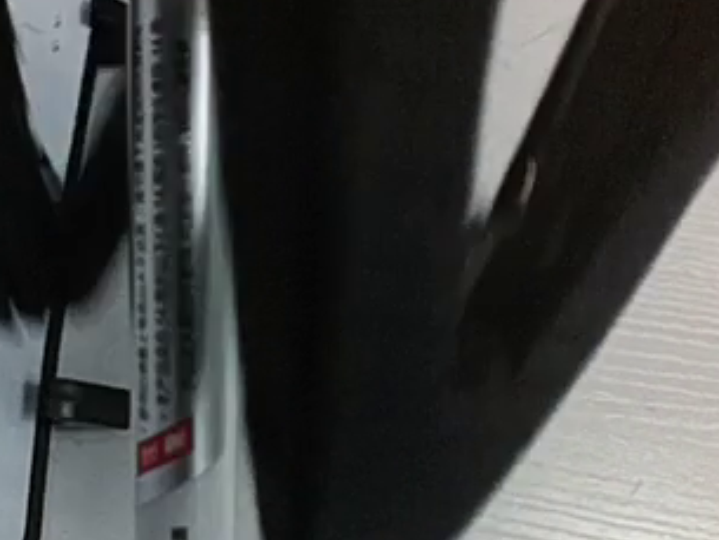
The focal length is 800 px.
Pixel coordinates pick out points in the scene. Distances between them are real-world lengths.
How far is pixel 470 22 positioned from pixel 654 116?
24 millimetres

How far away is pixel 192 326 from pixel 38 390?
19.6cm

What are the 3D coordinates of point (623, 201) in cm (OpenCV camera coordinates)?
(1.8, -0.5, 5.3)

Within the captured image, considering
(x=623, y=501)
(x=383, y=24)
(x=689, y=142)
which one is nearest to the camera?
(x=383, y=24)

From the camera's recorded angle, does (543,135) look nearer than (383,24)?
No

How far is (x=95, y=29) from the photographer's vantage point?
29.8 centimetres

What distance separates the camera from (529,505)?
0.816 feet

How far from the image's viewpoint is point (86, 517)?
0.823 ft

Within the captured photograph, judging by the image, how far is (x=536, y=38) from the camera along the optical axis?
32.0 centimetres

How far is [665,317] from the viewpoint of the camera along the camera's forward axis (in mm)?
272

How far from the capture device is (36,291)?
0.280 feet

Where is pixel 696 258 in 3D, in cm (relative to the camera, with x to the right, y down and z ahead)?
(12.5, -0.6, 28.0)

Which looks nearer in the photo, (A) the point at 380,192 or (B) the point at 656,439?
(A) the point at 380,192

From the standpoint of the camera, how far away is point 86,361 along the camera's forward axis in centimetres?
27.1

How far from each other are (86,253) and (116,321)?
19.8cm

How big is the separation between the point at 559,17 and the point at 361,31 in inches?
12.59

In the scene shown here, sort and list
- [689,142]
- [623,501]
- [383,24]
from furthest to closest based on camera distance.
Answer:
[623,501] → [689,142] → [383,24]

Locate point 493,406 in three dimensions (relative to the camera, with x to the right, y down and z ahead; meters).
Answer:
(0.010, 0.009, 0.055)

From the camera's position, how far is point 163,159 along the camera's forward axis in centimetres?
6.9

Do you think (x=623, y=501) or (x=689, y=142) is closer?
(x=689, y=142)

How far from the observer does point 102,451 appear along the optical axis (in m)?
0.260

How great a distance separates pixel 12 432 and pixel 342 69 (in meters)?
0.233

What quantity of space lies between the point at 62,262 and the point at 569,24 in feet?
0.936
